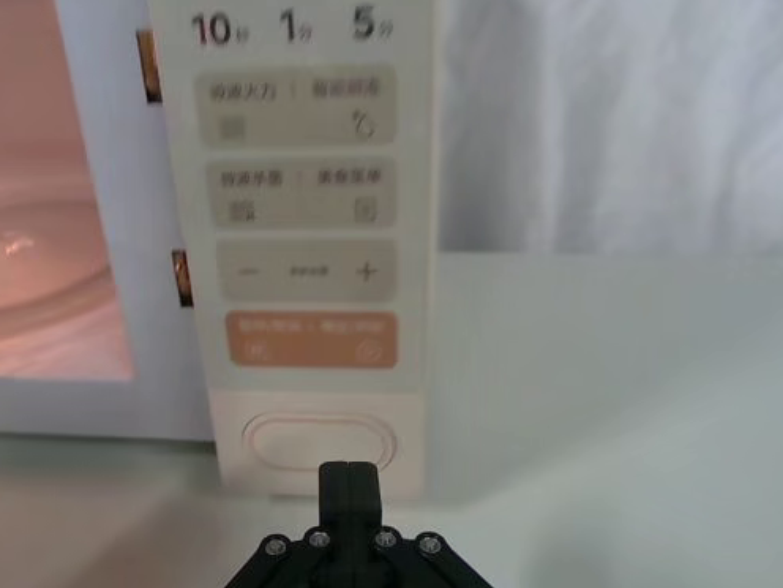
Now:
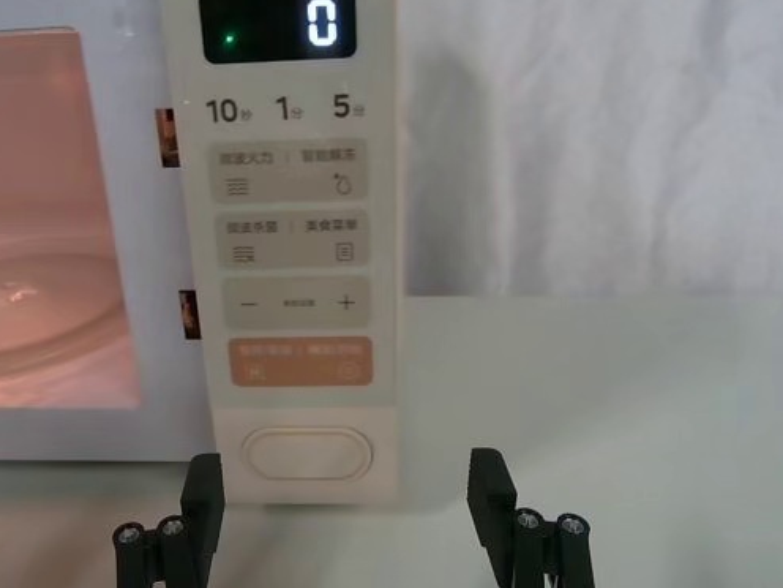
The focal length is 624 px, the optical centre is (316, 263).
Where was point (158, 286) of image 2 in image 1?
[147, 246]
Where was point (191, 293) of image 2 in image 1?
[184, 254]
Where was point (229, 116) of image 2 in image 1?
[221, 36]
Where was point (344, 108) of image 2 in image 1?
[368, 25]
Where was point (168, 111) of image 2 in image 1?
[149, 32]
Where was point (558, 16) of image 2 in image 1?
out of view
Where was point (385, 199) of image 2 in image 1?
[418, 145]
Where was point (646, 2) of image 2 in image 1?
out of view
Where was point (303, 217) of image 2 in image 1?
[315, 166]
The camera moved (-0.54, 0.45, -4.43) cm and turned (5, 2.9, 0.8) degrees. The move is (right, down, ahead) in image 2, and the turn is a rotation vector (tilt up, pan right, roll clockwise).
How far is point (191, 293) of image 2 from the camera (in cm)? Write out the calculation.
Match in image 1: (184, 254)
Lens distortion: small
Without the rotation = (184, 254) rotated by (-5, -2.9, -0.8) degrees = (150, 311)
Parallax in x = 150 - 191 = -41 px
Pixels from centre = 150 - 316 = -166 px
Depth = (focal length × move right - pixels from centre × move ahead) / parallax = (624 × (-0.54) - (-166) × (-4.43)) / (-41) = (-336.96 - 735.38) / (-41) = -1072.34 / (-41) = 26.2 cm
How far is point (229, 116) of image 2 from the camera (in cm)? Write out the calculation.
Match in image 1: (221, 36)
Lens distortion: small
Without the rotation = (221, 36) rotated by (-5, -2.9, -0.8) degrees = (189, 96)
Parallax in x = 189 - 229 = -40 px
Pixels from centre = 189 - 316 = -127 px
Depth = (focal length × move right - pixels from centre × move ahead) / parallax = (624 × (-0.54) - (-127) × (-4.43)) / (-40) = (-336.96 - 562.61) / (-40) = -899.57 / (-40) = 22.5 cm
